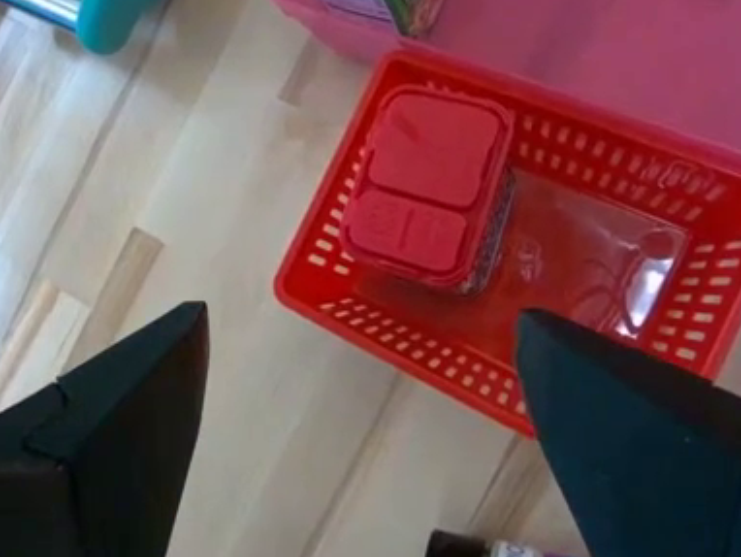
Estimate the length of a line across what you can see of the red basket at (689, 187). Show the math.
Actual size ≈ 15.1 cm
Opposite edges: (332, 156), (729, 343)
Size in the image = sqrt((729 - 332)^2 + (343 - 156)^2) = 439 px
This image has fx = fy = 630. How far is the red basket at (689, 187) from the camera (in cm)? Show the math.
Distance from the camera = focal length * actual size / size in the image = 630 * 15.1 / 439 = 21.7 cm
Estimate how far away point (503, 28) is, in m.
0.299
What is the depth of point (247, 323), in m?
0.316
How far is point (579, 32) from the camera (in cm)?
28.7
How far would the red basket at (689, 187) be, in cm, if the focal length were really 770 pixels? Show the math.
Distance from the camera = focal length * actual size / size in the image = 770 * 15.1 / 439 = 26.5 cm
